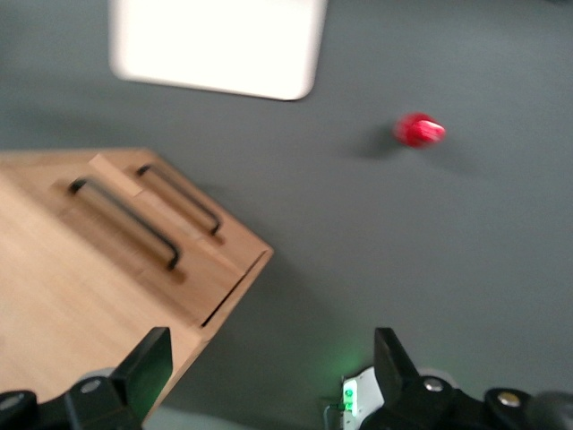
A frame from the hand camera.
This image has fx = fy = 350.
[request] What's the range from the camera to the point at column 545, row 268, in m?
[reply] 0.626 m
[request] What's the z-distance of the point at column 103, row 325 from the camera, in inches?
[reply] 15.9 in
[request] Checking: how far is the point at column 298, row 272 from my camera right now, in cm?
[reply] 71.1 cm
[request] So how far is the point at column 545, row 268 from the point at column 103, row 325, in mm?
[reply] 724 mm
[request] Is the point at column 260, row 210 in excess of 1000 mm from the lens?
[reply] No
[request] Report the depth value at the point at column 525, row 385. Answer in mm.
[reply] 687 mm
